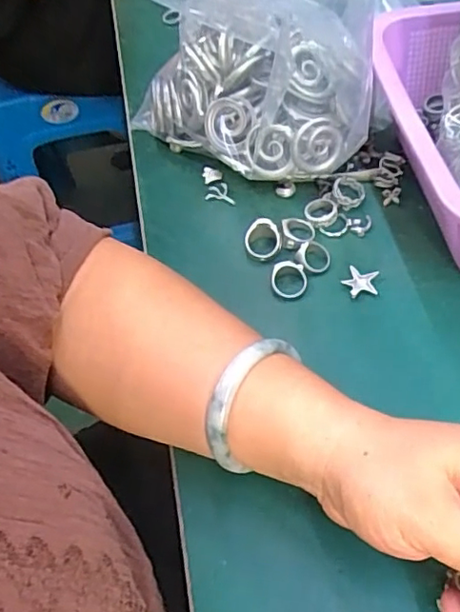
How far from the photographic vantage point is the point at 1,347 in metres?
0.26

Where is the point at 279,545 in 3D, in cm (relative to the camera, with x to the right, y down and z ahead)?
(2.5, 12.1, 26.9)

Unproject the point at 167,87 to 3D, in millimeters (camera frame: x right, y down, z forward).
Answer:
(-41, -153, 415)

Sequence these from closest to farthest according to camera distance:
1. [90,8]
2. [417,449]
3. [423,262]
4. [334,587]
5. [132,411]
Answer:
[417,449], [334,587], [132,411], [423,262], [90,8]

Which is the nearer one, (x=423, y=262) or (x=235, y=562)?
(x=235, y=562)

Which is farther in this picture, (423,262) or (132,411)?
(423,262)

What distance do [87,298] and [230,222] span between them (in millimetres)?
139

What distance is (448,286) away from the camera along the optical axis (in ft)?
1.16

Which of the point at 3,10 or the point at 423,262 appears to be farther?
the point at 3,10

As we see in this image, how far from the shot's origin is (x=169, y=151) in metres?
0.45

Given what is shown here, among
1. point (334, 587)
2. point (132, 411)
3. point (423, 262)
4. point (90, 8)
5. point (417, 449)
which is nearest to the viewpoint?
point (417, 449)

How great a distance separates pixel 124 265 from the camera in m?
0.31

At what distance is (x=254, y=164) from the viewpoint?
40.4cm

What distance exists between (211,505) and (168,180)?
25.3 centimetres

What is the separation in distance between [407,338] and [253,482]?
131mm

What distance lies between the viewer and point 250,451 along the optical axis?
25.5cm

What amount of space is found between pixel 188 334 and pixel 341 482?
105mm

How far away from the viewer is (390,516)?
19.3 cm

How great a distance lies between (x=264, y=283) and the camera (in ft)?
1.21

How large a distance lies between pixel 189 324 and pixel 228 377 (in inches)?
1.54

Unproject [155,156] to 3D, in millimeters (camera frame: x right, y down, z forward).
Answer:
(-55, -115, 455)

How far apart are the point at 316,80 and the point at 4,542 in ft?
1.07

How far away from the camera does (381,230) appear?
0.39 metres
